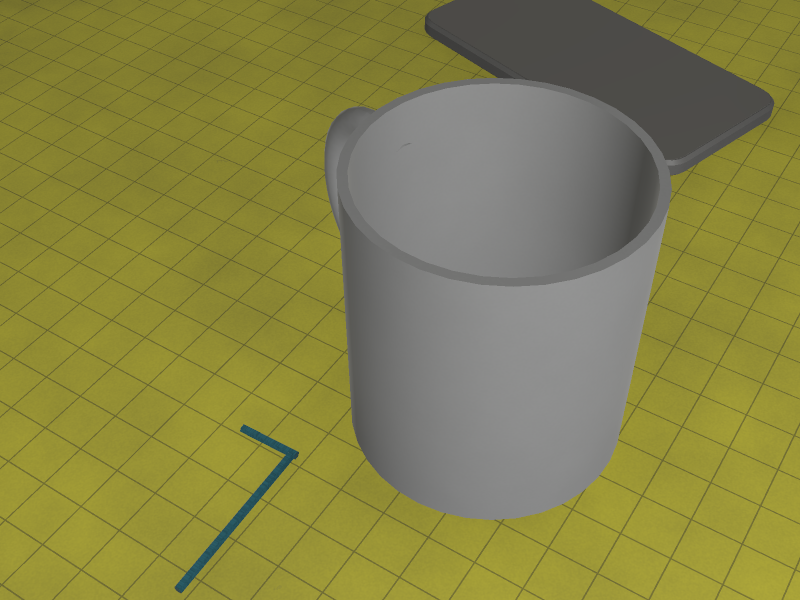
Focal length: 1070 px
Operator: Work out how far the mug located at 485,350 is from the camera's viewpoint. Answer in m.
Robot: Its depth is about 0.271 metres.
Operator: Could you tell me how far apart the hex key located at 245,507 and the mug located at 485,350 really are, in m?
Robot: Roughly 0.101 metres.
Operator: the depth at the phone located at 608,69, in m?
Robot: I'd estimate 0.483 metres.
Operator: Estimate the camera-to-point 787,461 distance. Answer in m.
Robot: Roughly 0.339 metres.
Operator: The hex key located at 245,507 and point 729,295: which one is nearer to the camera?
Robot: The hex key located at 245,507 is closer to the camera.
